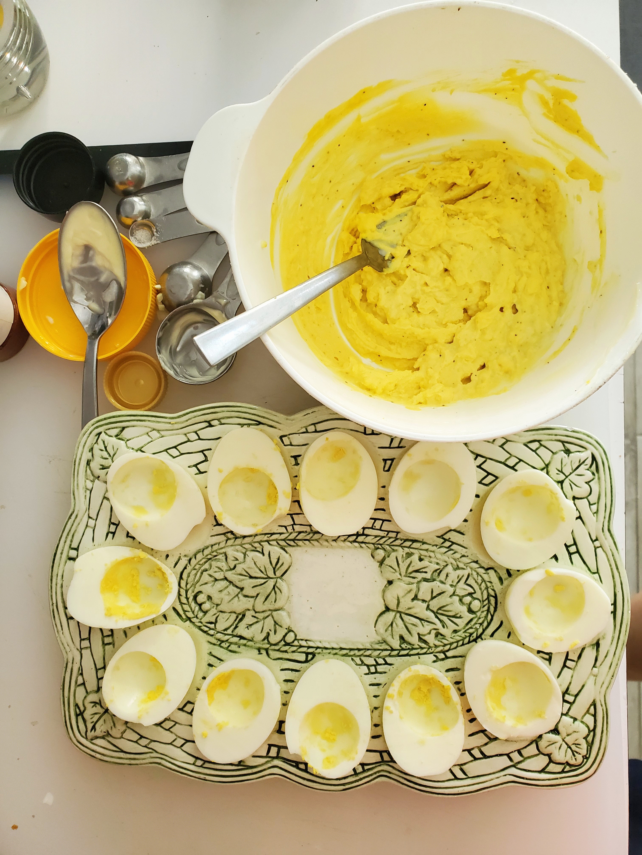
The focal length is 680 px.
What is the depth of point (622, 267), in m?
0.281
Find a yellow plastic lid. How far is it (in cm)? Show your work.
Position in the image: (60, 313)
Opposite edges: (19, 296), (154, 313)
Apparent size = √((154 − 19)² + (313 − 296)²) = 136 px
Real size ≈ 7.2 cm
Depth = focal length × real size ÷ apparent size = 680 × 7.2 ÷ 136 = 36.0 cm
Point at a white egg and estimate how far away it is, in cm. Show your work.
Position in the image: (329, 719)
Opposite edges: (328, 659), (330, 777)
Apparent size = √((330 − 328)² + (777 − 659)²) = 118 px
Real size ≈ 5.8 cm
Depth = focal length × real size ÷ apparent size = 680 × 5.8 ÷ 118 = 33.4 cm
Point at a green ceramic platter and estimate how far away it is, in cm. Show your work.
Position in the image: (341, 600)
Opposite edges: (50, 574), (624, 626)
Apparent size = √((624 − 50)² + (626 − 574)²) = 576 px
Real size ≈ 28.9 cm
Depth = focal length × real size ÷ apparent size = 680 × 28.9 ÷ 576 = 34.1 cm
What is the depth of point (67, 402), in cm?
37.6
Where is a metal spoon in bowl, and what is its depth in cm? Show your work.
Position in the image: (91, 282)
Opposite edges: (89, 202), (94, 417)
Apparent size = √((94 − 89)² + (417 − 202)²) = 215 px
Real size ≈ 11.1 cm
Depth = focal length × real size ÷ apparent size = 680 × 11.1 ÷ 215 = 35.1 cm
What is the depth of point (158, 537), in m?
0.334
